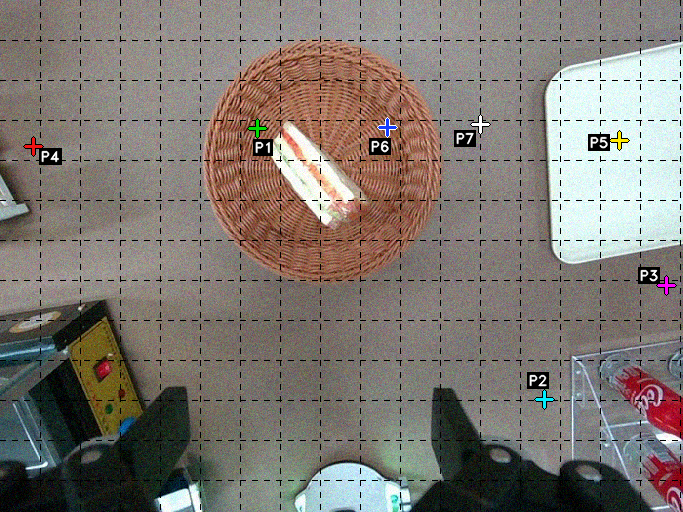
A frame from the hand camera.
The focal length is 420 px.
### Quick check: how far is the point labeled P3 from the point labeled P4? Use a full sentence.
The vector from the point labeled P3 to the point labeled P4 has a length of 91.8 cm.

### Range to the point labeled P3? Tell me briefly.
The point labeled P3 sits 61.0 cm from the camera.

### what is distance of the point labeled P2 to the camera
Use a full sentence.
The distance from the camera to the point labeled P2 is 67.4 cm.

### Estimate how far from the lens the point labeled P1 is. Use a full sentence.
Relative to the camera, the point labeled P1 sits at a depth of 53.1 cm.

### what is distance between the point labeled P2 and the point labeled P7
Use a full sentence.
Going straight from the point labeled P2 to the point labeled P7 covers 45.3 cm.

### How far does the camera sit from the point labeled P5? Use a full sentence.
In this image, the depth of the point labeled P5 is roughly 54.5 cm.

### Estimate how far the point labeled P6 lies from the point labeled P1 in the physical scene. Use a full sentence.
The direct distance between the point labeled P1 and the point labeled P6 works out to 16.7 cm.

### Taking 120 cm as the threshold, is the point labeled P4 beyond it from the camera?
nope

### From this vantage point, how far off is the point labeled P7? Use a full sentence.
From the viewpoint of this photo, the point labeled P7 is 54.1 cm away.

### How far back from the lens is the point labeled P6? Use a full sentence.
Measured from the camera, the point labeled P6 is 52.8 cm away.

